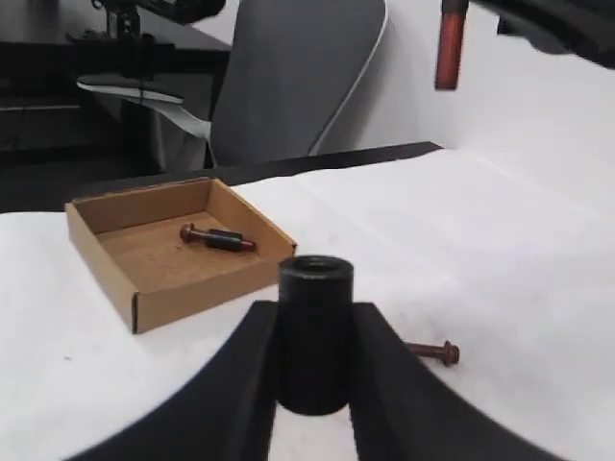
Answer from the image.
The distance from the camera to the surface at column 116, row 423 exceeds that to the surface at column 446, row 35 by 0.122 m.
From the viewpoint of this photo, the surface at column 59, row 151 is 1.966 m away.
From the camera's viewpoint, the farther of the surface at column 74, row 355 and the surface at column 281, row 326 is the surface at column 74, row 355.
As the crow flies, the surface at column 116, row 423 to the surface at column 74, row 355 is 0.066 m.
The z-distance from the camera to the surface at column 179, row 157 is 1.883 m.
